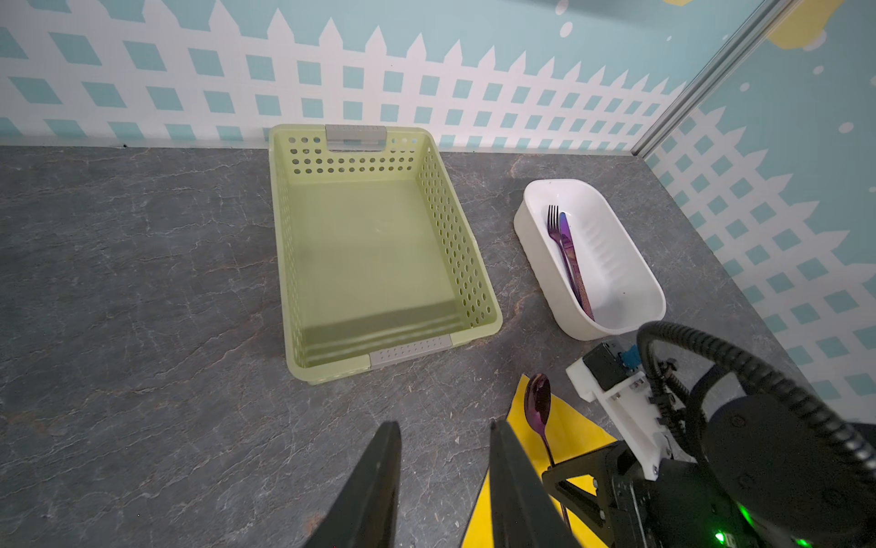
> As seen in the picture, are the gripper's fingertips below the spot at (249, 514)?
No.
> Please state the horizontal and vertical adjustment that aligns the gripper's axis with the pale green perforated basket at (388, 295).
0.067 m left, 0.121 m down.
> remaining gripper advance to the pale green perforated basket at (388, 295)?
0.274 m.
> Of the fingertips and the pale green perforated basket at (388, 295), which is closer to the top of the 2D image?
The pale green perforated basket at (388, 295).
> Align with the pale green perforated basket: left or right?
Left.
